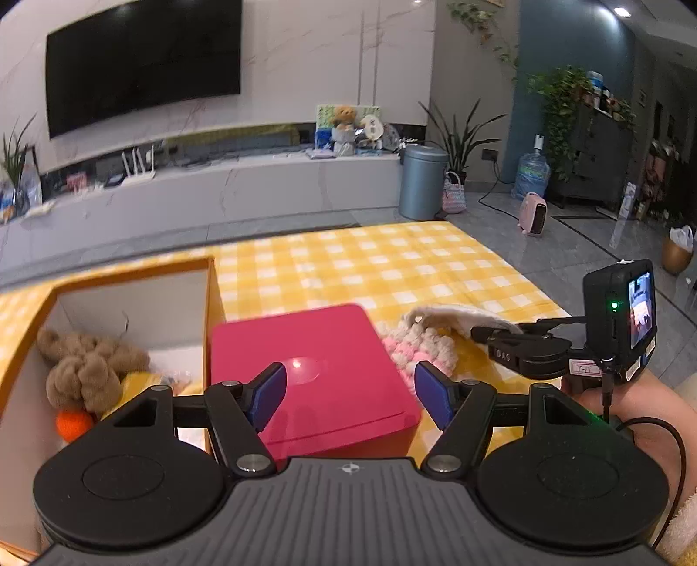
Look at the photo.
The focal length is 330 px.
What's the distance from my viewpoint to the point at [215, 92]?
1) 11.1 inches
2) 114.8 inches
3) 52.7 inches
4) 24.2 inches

3

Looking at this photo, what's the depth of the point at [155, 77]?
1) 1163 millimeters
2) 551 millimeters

1

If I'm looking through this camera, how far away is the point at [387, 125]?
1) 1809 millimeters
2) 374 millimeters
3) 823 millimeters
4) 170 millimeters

1

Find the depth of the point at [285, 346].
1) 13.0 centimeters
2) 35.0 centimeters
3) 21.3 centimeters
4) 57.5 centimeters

3

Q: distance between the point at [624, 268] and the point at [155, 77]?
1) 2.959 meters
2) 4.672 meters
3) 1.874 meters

3

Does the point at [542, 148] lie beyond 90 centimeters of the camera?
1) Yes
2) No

1

